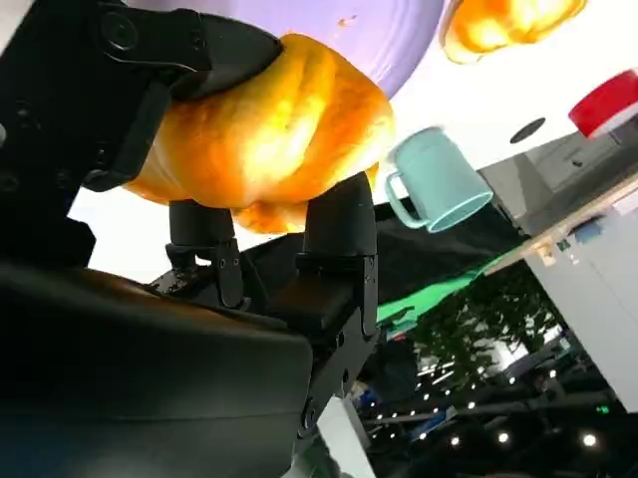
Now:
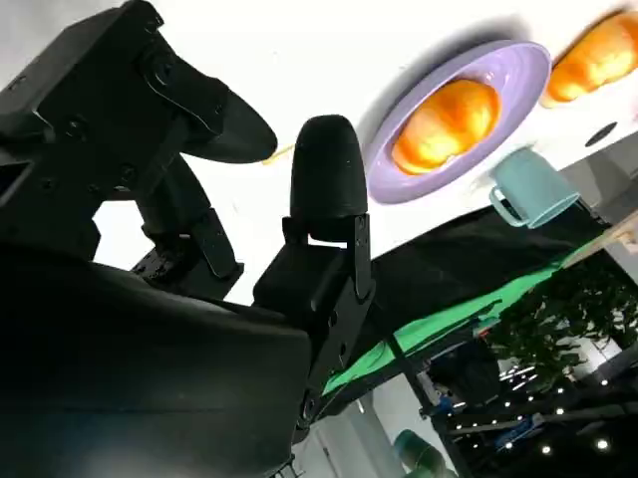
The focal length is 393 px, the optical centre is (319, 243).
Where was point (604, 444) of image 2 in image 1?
[505, 437]
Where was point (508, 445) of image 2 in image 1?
[422, 436]
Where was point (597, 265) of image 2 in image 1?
[516, 274]
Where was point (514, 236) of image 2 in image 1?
[431, 240]
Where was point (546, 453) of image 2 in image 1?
[454, 444]
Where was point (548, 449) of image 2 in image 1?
[457, 441]
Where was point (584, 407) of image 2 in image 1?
[492, 402]
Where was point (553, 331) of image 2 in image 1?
[471, 333]
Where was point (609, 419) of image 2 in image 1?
[512, 414]
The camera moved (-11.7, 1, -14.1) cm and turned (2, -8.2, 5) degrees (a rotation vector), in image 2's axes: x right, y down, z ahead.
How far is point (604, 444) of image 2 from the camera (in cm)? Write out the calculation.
Match in image 1: (505, 437)
Lens distortion: small
Without the rotation = (505, 437) rotated by (-2, 8.2, -5) degrees = (603, 451)
Parallax in y = 451 - 444 = 7 px, too small to triangulate
Depth ≈ 445.7 cm
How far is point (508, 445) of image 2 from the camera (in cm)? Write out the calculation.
Match in image 1: (422, 436)
Lens distortion: small
Without the rotation = (422, 436) rotated by (-2, 8.2, -5) degrees = (506, 451)
Parallax in y = 451 - 445 = 6 px, too small to triangulate
Depth ≈ 496.2 cm
